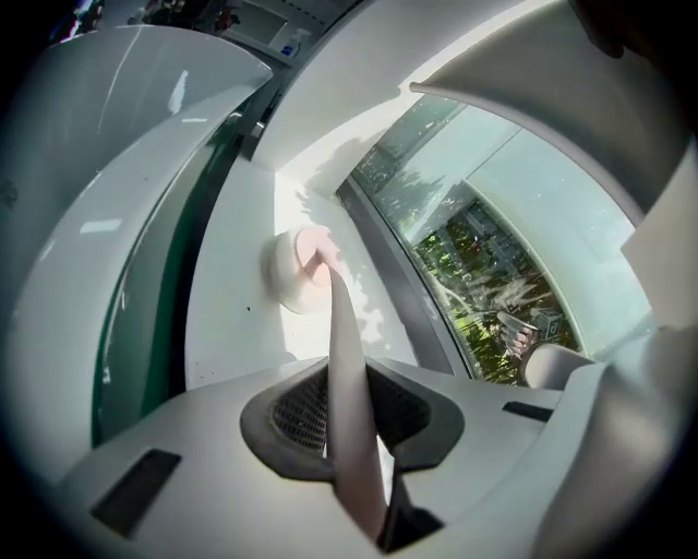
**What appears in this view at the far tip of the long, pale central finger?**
A rounded, pale white-and-pink object

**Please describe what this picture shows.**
A fisheye view from a gripper shows a long pale finger extending over a sunlit white surface beside a window, with greenery visible through the glass.

**the spot at pixel <227, 190> or the spot at pixel <275, 341> nearer to camera**
That's the spot at pixel <275, 341>.

**Guess how far the spot at pixel <253, 325> is from the lens. (in cm) Roughly is fine.**
Close to 14 centimeters.

**Guess how far the white ledge at <235, 329> is from the lens. (in cm) Roughly is fine.**
Approximately 13 centimeters.

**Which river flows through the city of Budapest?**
The Danube

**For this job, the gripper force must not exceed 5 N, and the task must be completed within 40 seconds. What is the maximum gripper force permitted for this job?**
The maximum permitted gripper force is 5 N.

**From the spot at pixel <314, 216>, how far is the spot at pixel <419, 325>? (in cm) Roughly is fine.**
About 29 centimeters apart.

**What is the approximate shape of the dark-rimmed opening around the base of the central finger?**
Roughly hexagonal

